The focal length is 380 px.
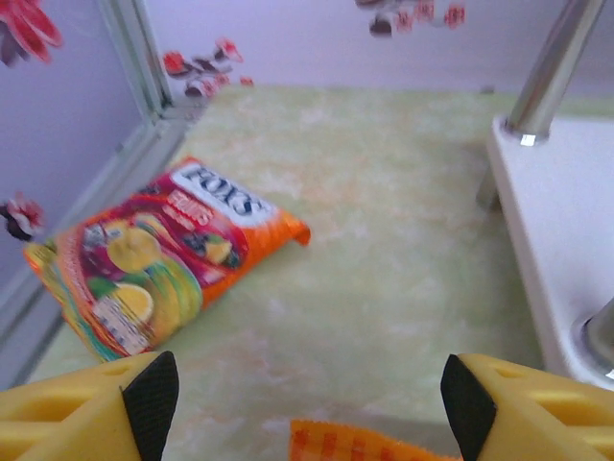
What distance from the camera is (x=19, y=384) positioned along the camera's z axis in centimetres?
22.7

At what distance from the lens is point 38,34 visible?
0.325 meters

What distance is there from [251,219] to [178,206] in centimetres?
5.6

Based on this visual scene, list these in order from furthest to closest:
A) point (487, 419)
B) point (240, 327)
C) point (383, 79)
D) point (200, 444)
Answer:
point (383, 79) → point (240, 327) → point (200, 444) → point (487, 419)

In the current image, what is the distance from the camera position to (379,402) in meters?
0.198

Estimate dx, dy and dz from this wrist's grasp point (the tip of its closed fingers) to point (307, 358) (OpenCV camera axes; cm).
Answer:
(-0.1, 4.4, 12.1)

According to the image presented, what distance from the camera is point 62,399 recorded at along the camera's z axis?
0.072 meters

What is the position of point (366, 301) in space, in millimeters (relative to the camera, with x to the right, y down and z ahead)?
(38, 45, 242)

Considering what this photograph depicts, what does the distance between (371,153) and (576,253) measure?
8.03 inches

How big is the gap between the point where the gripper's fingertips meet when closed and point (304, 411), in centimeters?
12.0

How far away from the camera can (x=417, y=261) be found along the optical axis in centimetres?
26.2

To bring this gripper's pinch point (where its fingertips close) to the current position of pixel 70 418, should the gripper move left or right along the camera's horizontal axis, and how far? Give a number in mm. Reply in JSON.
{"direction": "left", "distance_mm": 39}

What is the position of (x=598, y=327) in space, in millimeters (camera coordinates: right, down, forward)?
(111, 37, 143)

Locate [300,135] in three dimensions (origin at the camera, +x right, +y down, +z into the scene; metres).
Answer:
(-0.006, -0.095, 0.379)

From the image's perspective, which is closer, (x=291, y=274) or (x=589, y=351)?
(x=589, y=351)

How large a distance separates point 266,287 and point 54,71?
11.47 inches

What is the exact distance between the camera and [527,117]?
0.241 meters

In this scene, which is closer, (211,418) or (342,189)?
(211,418)

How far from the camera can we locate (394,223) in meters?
0.289

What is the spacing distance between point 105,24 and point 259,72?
0.561ft

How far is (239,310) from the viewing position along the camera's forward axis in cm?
24.0

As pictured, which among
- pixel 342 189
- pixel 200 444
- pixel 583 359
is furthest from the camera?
pixel 342 189

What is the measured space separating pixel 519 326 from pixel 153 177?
13.20 inches

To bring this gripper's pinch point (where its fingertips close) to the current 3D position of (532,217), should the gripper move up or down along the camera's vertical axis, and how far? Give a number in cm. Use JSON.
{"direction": "up", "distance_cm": 3.6}

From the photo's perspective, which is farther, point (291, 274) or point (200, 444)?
point (291, 274)

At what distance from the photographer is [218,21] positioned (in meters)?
0.420

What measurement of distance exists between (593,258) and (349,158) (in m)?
0.212
